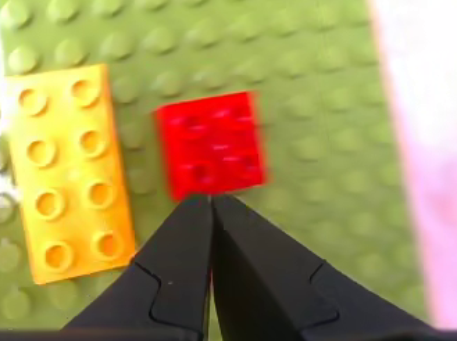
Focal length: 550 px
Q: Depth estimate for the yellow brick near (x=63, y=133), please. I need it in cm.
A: About 17.3 centimetres
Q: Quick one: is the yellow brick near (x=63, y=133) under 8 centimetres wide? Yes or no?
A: Yes
